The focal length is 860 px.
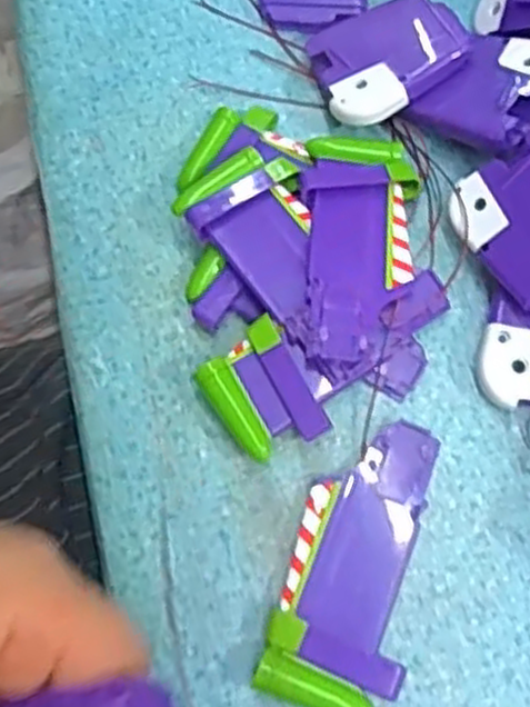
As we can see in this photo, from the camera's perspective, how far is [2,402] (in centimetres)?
42.0

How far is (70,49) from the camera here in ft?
1.177

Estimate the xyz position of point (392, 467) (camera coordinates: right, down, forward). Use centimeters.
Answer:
(4.5, 3.8, 30.4)

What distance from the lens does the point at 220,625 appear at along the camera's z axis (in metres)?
0.305

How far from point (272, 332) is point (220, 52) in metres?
0.130

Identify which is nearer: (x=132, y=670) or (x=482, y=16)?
(x=132, y=670)

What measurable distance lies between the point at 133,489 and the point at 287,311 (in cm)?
7.9

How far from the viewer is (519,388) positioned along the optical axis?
302mm

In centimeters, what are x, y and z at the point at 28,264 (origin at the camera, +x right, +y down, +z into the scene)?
(-19.6, -7.9, 75.5)

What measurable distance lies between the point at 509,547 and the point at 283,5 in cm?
23.0

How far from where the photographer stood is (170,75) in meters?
0.352

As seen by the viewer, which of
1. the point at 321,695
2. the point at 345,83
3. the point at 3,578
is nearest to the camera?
the point at 3,578

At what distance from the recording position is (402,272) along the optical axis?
12.08 inches

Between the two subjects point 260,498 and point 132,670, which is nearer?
point 132,670

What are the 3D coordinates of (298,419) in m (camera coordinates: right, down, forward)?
(0.012, 0.021, 0.306)

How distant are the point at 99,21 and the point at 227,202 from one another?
115mm

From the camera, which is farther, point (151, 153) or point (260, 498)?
point (151, 153)

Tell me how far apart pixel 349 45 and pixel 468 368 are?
0.136 metres

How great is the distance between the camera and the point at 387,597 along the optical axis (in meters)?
0.294

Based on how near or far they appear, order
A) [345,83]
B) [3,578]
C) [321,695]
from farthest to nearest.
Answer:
[345,83] → [321,695] → [3,578]

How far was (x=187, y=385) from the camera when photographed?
0.323m

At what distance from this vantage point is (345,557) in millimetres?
297

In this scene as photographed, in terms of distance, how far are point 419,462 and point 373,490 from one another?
1.8 cm
